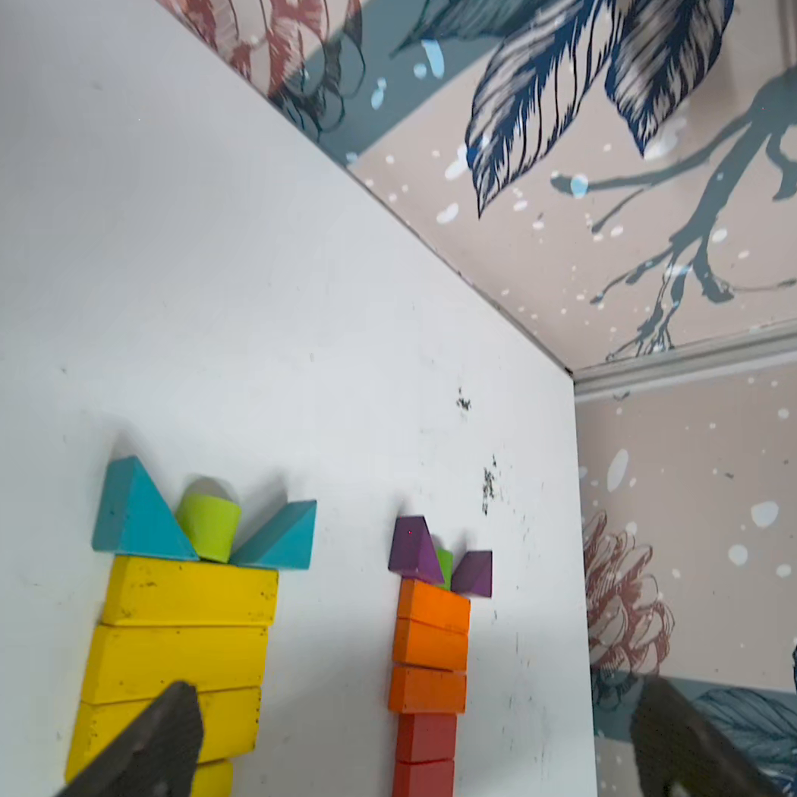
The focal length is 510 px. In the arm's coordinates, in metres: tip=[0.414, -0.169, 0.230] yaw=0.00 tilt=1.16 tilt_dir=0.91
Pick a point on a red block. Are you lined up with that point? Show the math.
Red block: at (420, 781)
Going straight down, the gripper lands at: (1, 650)
Gap right in the picture ≈ 0.277 m
Gap up in the picture ≈ -0.100 m
Picture right, in the arm's axes = (cos(yaw), sin(yaw)) = (cos(0.00), sin(0.00)) = (1.000, 0.000)
Picture up, in the arm's axes = (-sin(yaw), cos(yaw)) = (0.000, 1.000)
Move = gap right × picture right + gap up × picture up = 0.277 × (1.000, 0.000) + (-0.100) × (0.000, 1.000) = (0.277, -0.100) m
New position = tip + move = (0.414, -0.169) + (0.277, -0.100) = (0.691, -0.269) m
Length of the move = √(0.277² + (-0.100)²) = 0.294 m
Lined up (within 0.02 m)? 0.294 ≥ 0.02, so no
